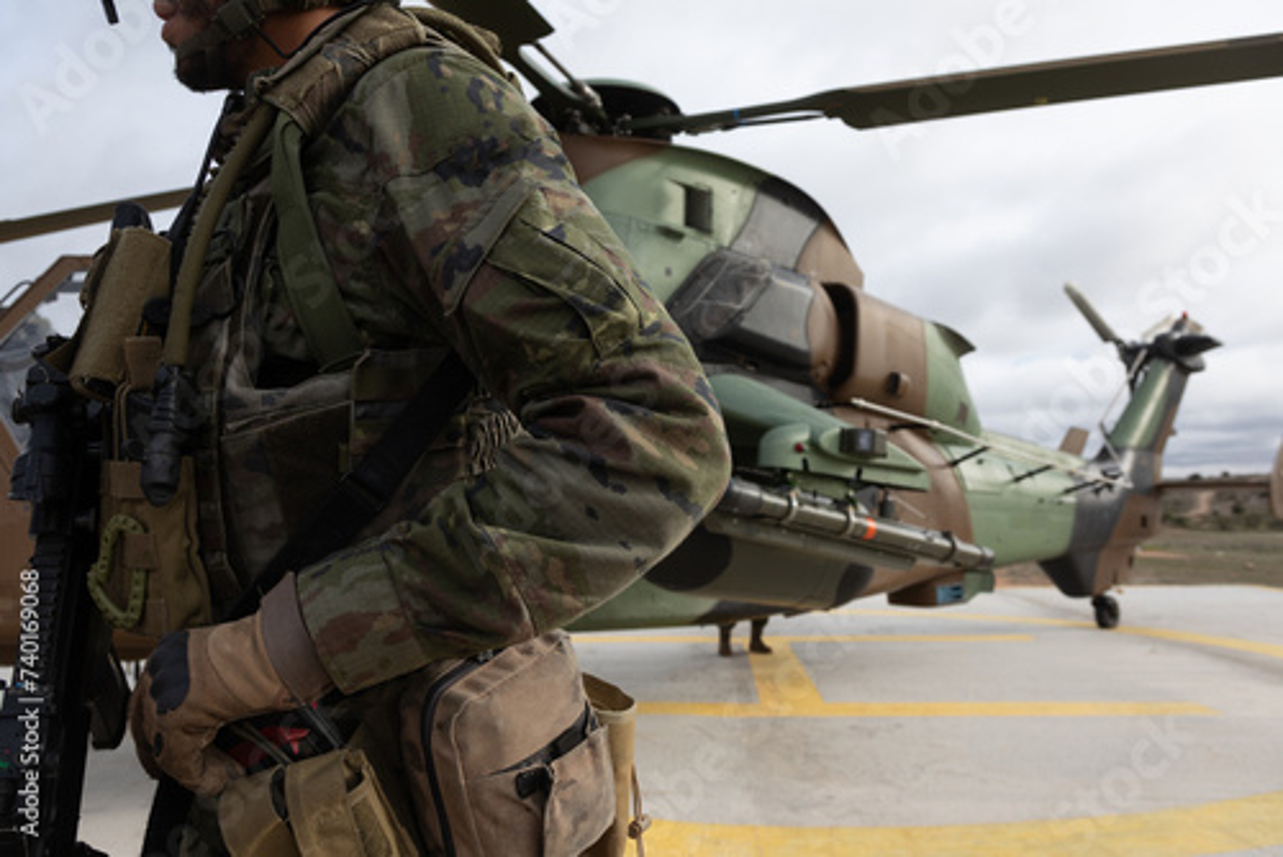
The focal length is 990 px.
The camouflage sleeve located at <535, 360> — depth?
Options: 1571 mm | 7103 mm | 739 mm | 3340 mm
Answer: 739 mm
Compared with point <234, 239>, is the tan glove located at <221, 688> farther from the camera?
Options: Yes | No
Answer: No
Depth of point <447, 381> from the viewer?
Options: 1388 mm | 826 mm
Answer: 826 mm
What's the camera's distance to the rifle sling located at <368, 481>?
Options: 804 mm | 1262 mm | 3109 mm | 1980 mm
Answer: 804 mm
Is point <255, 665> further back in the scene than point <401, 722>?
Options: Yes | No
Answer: No
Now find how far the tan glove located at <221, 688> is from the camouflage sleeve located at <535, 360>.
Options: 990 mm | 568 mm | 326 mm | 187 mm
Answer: 326 mm
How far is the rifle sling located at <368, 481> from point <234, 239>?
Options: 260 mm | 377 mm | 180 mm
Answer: 260 mm
